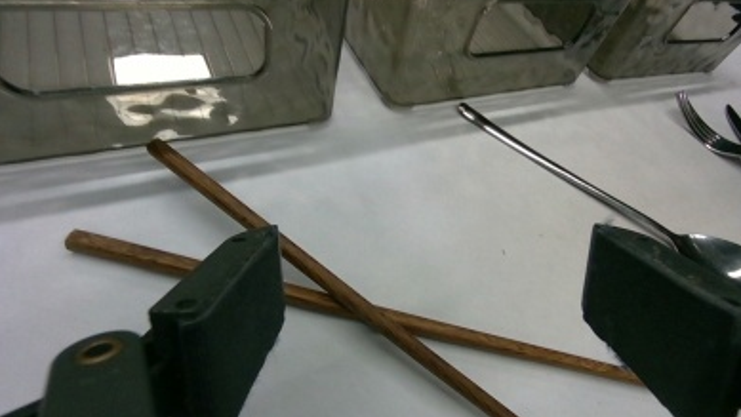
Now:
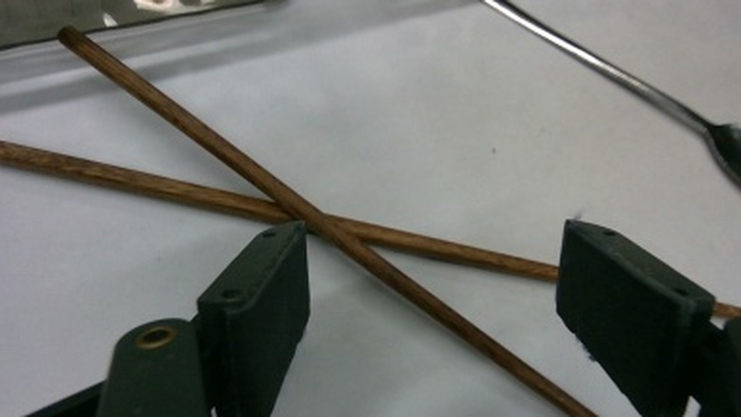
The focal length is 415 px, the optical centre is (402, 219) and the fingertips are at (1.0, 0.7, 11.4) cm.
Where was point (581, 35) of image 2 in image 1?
[563, 159]
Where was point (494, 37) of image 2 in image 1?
[495, 158]
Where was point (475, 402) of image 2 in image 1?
out of view
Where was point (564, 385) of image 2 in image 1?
out of view
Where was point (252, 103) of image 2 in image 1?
[300, 205]
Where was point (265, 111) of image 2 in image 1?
[312, 212]
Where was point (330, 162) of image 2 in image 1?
[369, 258]
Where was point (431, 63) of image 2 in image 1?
[446, 178]
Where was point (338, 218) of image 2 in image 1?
[380, 307]
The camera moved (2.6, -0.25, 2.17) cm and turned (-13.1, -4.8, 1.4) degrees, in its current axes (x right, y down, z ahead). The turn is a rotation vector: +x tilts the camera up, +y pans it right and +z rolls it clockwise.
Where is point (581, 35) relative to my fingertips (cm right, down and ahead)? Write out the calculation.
Match in image 1: (563, 159)
Lens distortion: small
Corrected for the turn = (563, 159) rotated by (13.1, 4.8, -1.4) degrees = (614, 48)
Parallax in x = 614 - 581 = 33 px
Pixels from centre = 614 - 402 = 212 px
Depth = (focal length * move right - pixels from centre * move ahead) / parallax = (415 * 2.6 - 212 * 2.17) / 33 = (1079 - 460.04) / 33 = 618.96 / 33 = 18.8 cm
Right of the camera = (x - centre x) * depth / focal length = (581 - 402) * 18.8 / 415 = 8.1 cm
Down from the camera = (y - centre y) * depth / focal length = (35 - 219) * 18.8 / 415 = -8.3 cm
From the fingertips = (right, down, depth) - fingertips = (8.1, -8.3, 18.8) - (1.0, 0.7, 11.4) = (7.1, -9.0, 7.4) cm
If I closed now, would that point be between the fingertips? no
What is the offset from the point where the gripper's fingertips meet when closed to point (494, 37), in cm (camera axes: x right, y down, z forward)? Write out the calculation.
Match in image 1: (495, 158)
Lens distortion: small
Corrected for the turn = (495, 158) rotated by (13.1, 4.8, -1.4) degrees = (537, 50)
Parallax in x = 537 - 494 = 43 px
Pixels from centre = 537 - 402 = 135 px
Depth = (focal length * move right - pixels from centre * move ahead) / parallax = (415 * 2.6 - 135 * 2.17) / 43 = (1079 - 292.95) / 43 = 786.05 / 43 = 18.3 cm
Right of the camera = (x - centre x) * depth / focal length = (494 - 402) * 18.3 / 415 = 4.1 cm
Down from the camera = (y - centre y) * depth / focal length = (37 - 219) * 18.3 / 415 = -8.0 cm
From the fingertips = (right, down, depth) - fingertips = (4.1, -8.0, 18.3) - (1.0, 0.7, 11.4) = (3.1, -8.7, 6.9) cm
If I closed now, would that point be between the fingertips? no
